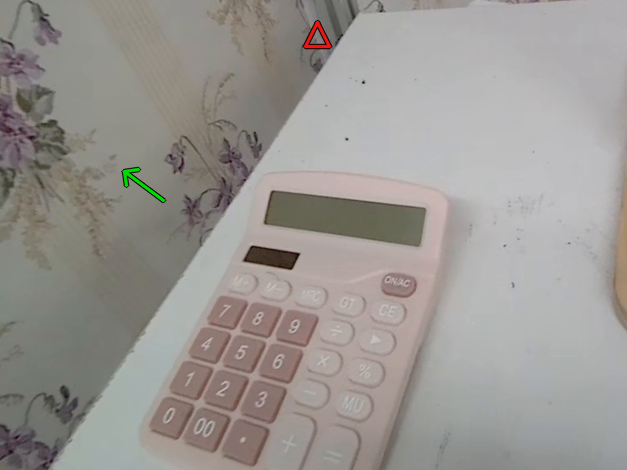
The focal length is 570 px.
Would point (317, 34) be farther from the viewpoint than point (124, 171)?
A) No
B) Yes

B

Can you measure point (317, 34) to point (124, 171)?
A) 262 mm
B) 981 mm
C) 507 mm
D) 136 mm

A

